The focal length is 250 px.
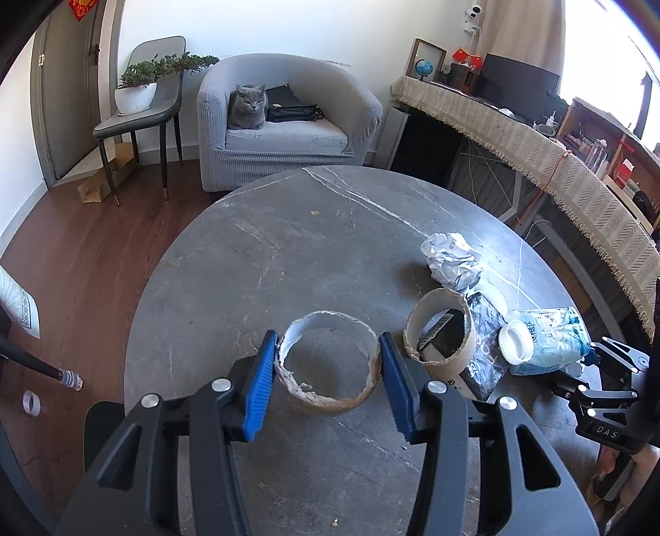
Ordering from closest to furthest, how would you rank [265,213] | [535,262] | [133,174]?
[265,213], [535,262], [133,174]

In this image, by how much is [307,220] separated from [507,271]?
0.229 meters

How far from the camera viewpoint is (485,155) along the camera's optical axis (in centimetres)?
120.1

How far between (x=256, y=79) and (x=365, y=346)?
136.9 cm

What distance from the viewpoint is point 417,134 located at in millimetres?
1268

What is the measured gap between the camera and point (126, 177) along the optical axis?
3.500 ft

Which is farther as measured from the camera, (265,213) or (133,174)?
(133,174)

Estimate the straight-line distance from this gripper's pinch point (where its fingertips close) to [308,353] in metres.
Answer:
0.017

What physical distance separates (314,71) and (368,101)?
47.6cm

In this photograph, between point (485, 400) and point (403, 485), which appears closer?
point (403, 485)

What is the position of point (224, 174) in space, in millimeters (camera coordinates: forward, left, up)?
(871, 399, 383)

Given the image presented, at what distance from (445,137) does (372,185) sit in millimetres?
1420

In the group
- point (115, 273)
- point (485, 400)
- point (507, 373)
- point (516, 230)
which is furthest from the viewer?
point (516, 230)

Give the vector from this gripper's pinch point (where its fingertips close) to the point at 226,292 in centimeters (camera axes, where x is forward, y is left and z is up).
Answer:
(2.3, 6.4, 2.3)

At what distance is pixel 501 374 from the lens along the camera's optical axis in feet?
0.408

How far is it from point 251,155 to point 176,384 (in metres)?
0.900

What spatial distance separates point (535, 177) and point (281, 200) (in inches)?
34.87

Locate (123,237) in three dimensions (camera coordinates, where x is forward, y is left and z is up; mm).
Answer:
(808, 864, 152)

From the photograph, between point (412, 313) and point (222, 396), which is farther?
point (412, 313)

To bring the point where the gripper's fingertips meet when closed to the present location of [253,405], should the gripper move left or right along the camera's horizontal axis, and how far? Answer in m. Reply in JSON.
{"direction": "left", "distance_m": 0.024}

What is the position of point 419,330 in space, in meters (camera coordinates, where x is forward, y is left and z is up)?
(0.155, -0.060, -0.038)

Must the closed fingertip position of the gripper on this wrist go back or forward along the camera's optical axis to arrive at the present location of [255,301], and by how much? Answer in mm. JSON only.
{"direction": "forward", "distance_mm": 23}

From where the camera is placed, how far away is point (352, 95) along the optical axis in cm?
86.2

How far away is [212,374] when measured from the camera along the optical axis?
11.7 centimetres

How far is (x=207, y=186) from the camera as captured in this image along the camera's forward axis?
905 mm

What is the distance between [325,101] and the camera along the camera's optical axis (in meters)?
1.006

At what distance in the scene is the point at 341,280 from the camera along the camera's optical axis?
0.180 meters
